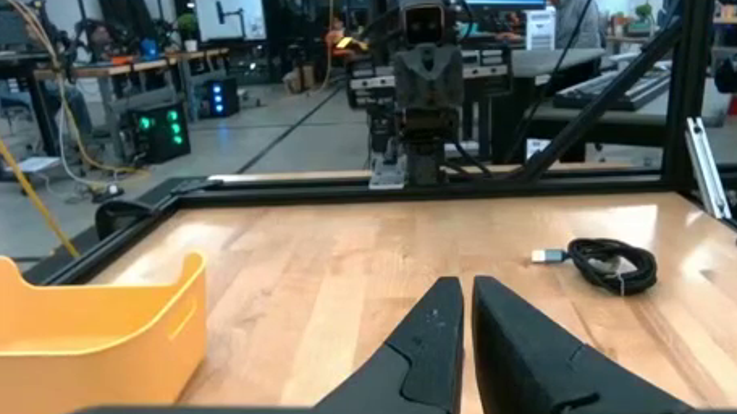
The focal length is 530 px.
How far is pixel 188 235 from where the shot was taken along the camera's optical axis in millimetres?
686

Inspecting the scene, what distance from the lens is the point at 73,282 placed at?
0.552 m

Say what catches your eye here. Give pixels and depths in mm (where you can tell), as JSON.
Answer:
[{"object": "tray", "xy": [47, 345]}, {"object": "black coil", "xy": [610, 264], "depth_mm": 485}]

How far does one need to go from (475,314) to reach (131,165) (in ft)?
16.371

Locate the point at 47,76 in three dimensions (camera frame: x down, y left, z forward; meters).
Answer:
(-0.983, 2.414, 4.176)

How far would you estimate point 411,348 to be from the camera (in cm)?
7.2

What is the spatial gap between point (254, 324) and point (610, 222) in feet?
1.421

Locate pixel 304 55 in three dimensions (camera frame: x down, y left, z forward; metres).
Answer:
(-1.671, 0.692, 5.904)

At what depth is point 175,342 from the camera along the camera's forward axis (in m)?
0.353

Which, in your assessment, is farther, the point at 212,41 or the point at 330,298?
the point at 212,41

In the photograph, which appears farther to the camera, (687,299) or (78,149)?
(78,149)

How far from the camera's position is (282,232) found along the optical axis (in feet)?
2.216

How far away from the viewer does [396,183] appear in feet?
2.521

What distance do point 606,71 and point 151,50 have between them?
465.4 centimetres

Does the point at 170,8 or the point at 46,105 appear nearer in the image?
the point at 46,105

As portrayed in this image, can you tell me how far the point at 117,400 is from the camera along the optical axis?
1.030 ft

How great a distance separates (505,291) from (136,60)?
5214mm

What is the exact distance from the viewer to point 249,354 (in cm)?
42.5
